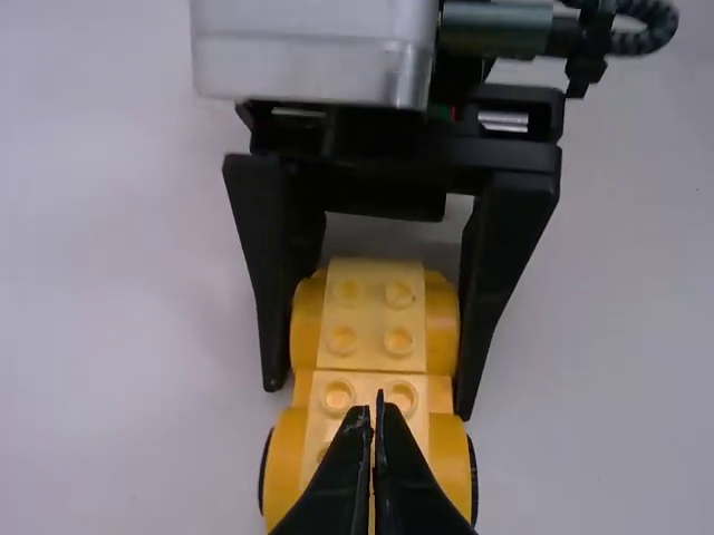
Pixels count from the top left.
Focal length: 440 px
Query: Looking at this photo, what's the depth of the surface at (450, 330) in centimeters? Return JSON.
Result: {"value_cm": 14.2}
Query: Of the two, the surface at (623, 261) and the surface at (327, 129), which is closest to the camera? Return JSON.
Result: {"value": "surface at (327, 129)"}
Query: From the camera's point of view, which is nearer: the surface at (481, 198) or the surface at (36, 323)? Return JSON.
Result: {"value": "surface at (481, 198)"}
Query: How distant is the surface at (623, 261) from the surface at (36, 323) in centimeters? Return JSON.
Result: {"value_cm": 25.1}
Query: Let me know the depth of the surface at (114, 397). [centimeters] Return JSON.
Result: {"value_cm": 15.7}
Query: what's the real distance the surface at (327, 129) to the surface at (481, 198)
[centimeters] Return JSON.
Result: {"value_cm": 5.1}
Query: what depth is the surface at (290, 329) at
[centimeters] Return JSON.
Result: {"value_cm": 14.4}
